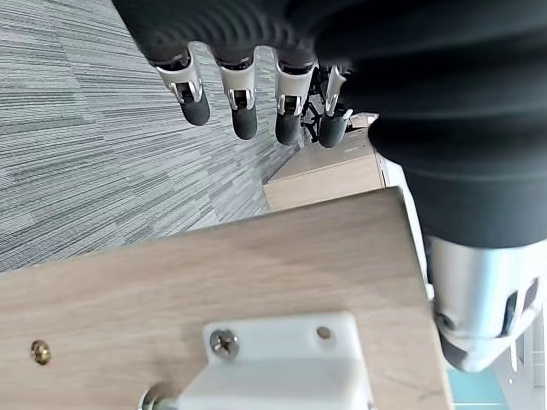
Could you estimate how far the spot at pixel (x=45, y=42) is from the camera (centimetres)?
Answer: about 89.5 centimetres
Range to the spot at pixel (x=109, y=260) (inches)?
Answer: about 4.5 inches
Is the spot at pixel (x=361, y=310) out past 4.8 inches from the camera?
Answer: no
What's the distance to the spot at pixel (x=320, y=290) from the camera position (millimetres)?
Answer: about 94 millimetres
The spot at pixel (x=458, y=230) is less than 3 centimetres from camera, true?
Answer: no
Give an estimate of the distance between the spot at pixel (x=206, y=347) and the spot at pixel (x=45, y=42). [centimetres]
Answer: about 113.4 centimetres
